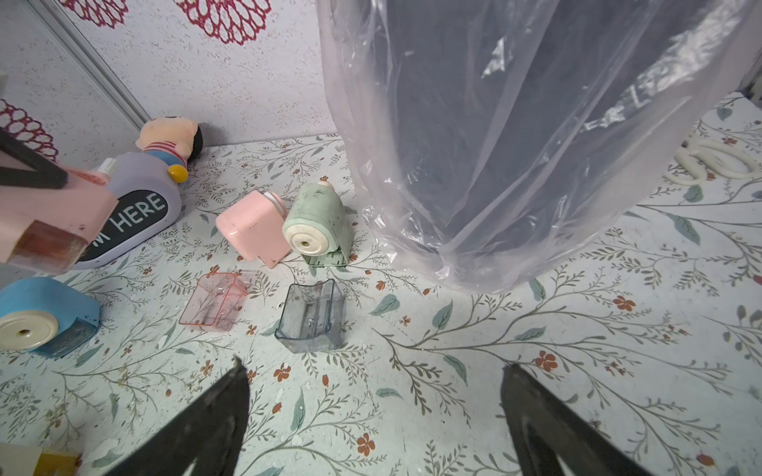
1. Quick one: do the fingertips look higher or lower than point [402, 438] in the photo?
The fingertips are higher in the photo.
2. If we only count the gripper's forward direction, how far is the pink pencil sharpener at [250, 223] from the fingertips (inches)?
Close to 9 inches.
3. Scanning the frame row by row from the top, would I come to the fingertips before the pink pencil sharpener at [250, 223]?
No.
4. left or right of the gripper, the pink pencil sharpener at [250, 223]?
I'd say left.
